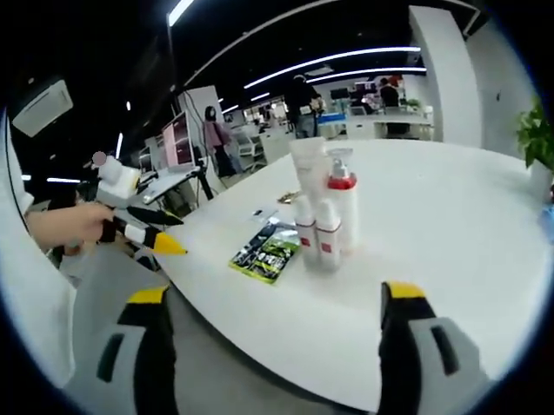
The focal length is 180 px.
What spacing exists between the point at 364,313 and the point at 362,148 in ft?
2.765

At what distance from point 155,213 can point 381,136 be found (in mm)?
2734

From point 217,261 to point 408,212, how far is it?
41.7 centimetres

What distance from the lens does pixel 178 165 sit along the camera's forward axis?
73.2cm

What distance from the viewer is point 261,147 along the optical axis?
3.443m

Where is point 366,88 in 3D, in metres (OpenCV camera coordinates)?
(2.272, -2.997, 3.482)

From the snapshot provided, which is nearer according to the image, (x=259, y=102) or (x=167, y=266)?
(x=167, y=266)

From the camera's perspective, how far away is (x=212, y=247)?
40.3cm

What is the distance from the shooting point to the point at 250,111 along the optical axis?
15.322ft

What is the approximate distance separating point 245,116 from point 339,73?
309.3 centimetres

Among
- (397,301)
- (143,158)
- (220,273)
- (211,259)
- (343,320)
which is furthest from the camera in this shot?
(143,158)

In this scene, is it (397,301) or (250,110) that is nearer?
(397,301)

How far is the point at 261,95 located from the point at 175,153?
4.908m

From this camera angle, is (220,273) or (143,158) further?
(143,158)

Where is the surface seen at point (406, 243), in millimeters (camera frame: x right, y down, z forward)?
(223, 63, 252)

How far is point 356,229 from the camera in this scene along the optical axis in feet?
0.866

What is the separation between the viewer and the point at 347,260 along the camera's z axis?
0.269 meters

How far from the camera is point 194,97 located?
372.5 centimetres

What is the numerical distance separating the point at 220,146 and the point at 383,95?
3584mm

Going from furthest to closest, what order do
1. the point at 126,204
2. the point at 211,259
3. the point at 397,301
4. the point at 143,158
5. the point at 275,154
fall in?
the point at 275,154 > the point at 143,158 > the point at 211,259 > the point at 126,204 > the point at 397,301

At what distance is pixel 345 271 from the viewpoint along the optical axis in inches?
9.94

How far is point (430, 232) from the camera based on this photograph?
247 mm

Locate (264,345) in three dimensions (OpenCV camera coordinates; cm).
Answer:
(-1.5, 17.2, 17.8)
